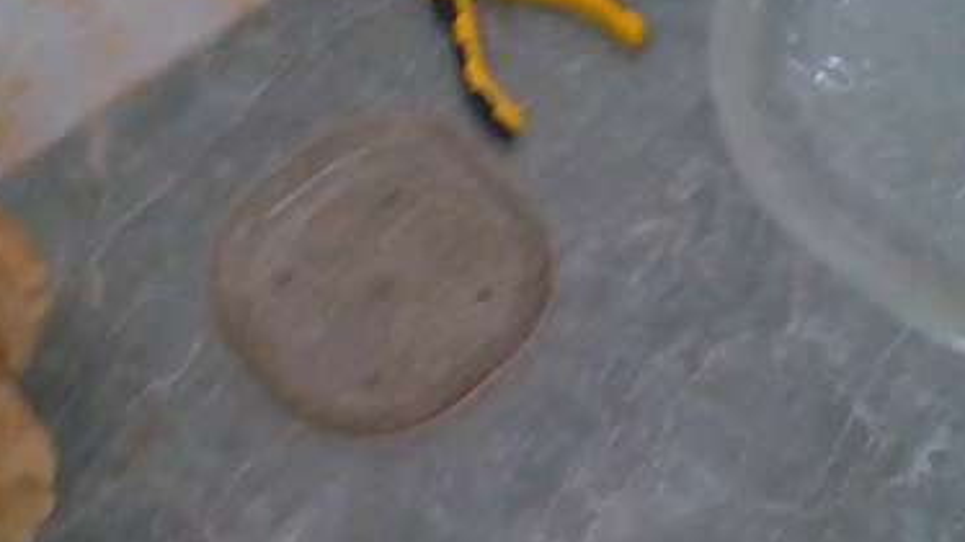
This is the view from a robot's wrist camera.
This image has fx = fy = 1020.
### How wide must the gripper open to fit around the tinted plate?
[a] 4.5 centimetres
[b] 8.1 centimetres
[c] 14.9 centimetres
c

